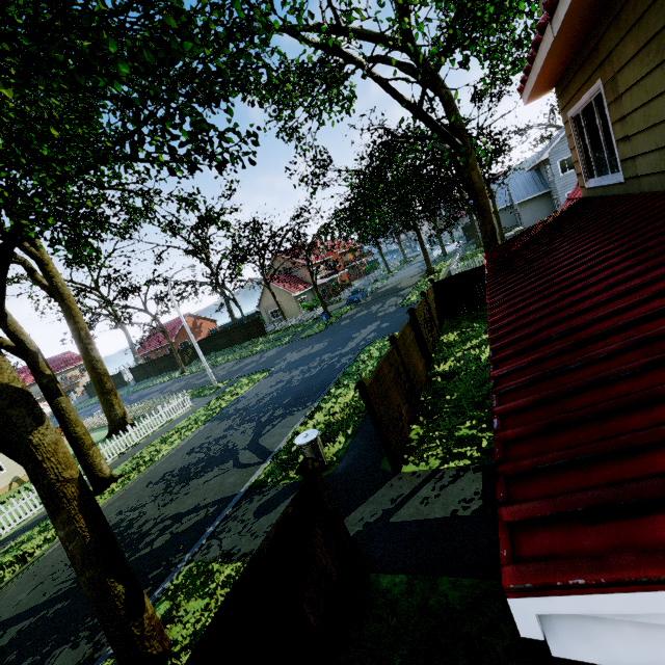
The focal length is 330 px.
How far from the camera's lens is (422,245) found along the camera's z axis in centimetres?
3462

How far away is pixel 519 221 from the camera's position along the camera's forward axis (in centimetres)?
4047

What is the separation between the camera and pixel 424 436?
8.13 meters

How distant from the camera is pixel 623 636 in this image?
0.93m

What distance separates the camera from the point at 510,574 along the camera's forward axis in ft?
3.33

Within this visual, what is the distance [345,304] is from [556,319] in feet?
124

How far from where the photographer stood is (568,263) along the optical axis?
3416 mm

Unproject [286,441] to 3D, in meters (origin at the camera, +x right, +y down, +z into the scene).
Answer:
(-1.56, 3.67, 11.24)

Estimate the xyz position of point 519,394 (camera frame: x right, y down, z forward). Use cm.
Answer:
(106, 35, 189)

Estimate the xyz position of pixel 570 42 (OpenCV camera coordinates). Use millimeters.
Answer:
(3219, -3920, 4488)

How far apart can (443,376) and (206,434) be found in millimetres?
10941

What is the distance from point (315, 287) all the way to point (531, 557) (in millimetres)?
33464

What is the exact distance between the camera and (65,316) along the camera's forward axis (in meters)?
20.6

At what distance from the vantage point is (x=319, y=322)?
1371 inches

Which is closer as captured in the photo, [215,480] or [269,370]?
[215,480]

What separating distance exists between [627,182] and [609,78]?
4.41ft

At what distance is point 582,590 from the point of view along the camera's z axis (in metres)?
0.90

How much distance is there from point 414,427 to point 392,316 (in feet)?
50.9

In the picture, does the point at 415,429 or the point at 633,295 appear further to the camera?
the point at 415,429

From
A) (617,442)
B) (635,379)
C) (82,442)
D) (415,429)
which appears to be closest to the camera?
(617,442)

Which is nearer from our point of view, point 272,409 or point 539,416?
point 539,416

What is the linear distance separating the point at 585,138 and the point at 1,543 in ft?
69.9

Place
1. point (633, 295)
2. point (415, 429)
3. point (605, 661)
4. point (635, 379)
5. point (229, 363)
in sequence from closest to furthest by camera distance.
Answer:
point (605, 661), point (635, 379), point (633, 295), point (415, 429), point (229, 363)
